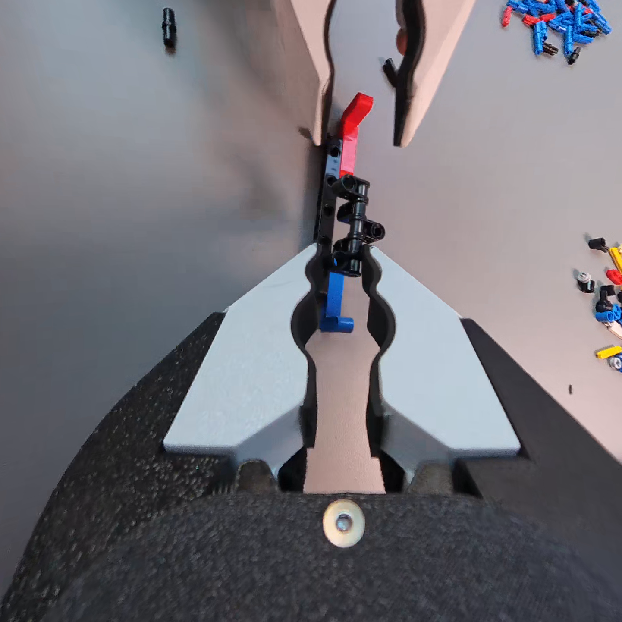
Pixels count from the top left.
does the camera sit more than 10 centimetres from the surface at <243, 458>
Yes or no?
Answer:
no
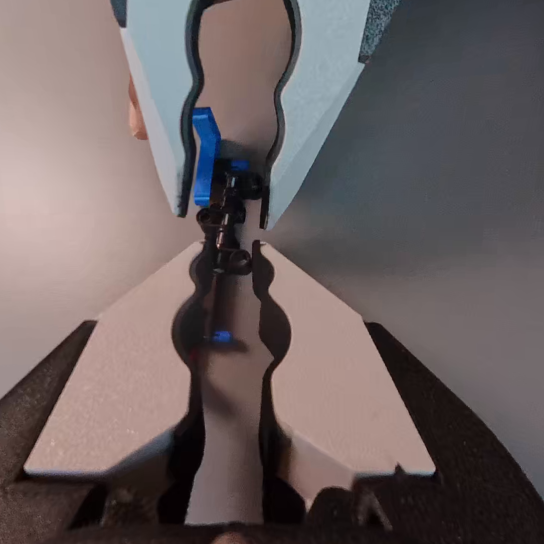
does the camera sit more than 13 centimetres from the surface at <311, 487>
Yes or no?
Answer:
no
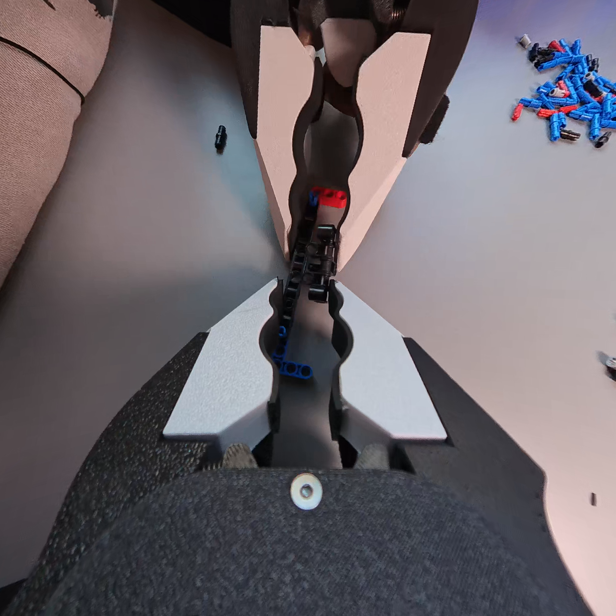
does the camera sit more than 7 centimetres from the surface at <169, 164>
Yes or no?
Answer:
yes
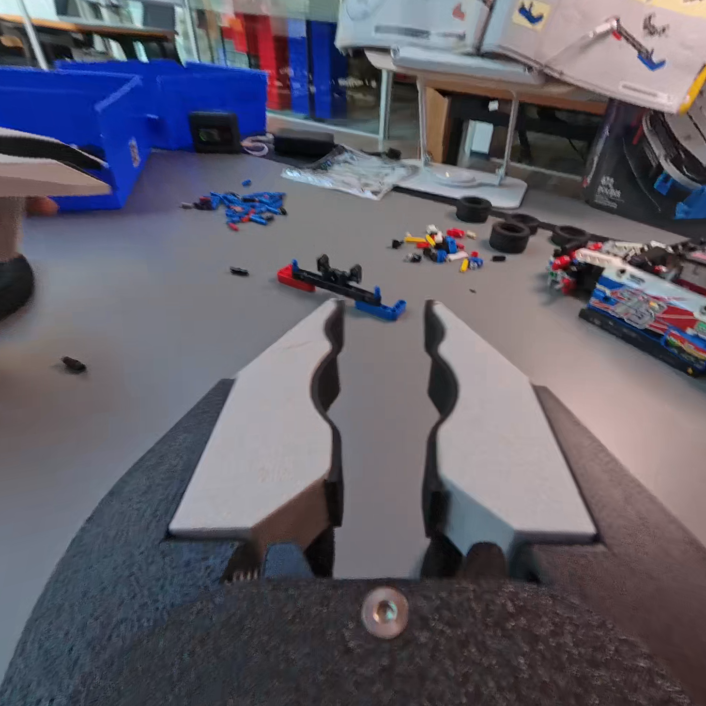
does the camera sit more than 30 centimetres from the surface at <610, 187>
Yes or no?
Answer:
yes
